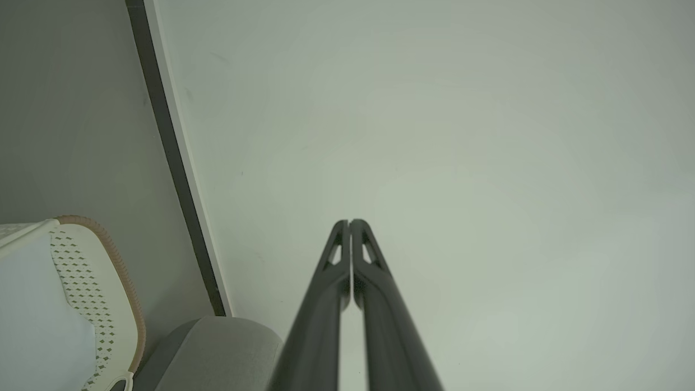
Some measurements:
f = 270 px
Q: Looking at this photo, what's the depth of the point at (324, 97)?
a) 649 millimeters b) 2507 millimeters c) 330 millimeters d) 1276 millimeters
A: a)
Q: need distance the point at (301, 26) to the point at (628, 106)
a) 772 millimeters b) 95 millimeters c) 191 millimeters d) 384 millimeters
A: a)
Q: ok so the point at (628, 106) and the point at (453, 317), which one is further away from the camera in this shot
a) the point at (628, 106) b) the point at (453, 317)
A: b)
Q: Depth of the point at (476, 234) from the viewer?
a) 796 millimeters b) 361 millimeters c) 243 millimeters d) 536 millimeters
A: a)
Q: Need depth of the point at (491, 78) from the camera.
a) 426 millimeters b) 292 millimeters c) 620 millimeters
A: c)
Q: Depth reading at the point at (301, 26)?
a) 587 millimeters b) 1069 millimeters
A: a)
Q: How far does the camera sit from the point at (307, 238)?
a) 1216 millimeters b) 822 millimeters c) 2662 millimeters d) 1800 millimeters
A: b)
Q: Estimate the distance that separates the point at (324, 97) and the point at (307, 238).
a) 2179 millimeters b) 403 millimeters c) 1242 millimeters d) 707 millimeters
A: b)
